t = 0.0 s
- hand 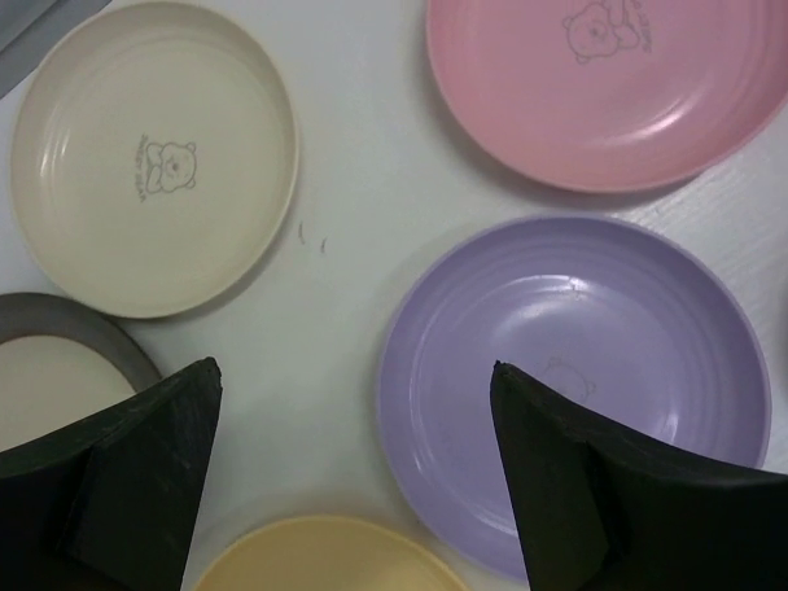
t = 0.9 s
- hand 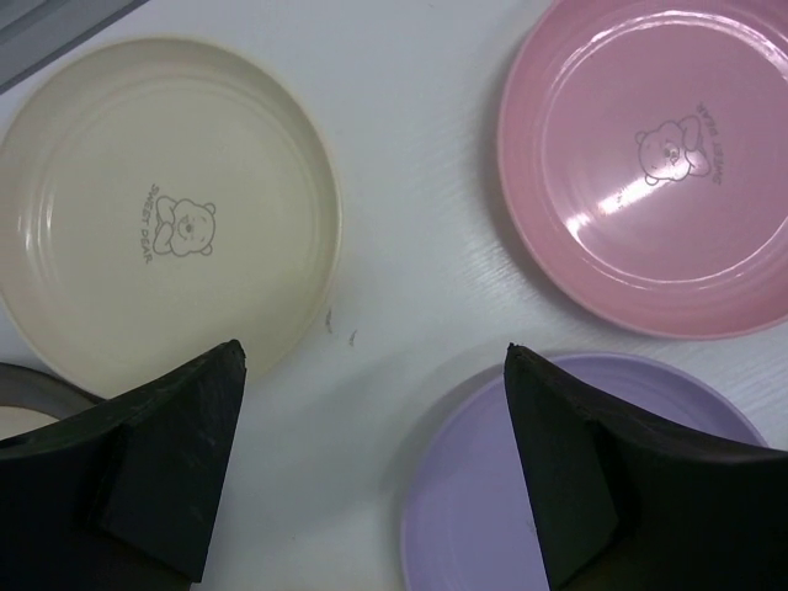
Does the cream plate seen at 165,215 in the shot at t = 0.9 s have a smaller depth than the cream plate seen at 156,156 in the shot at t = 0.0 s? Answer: Yes
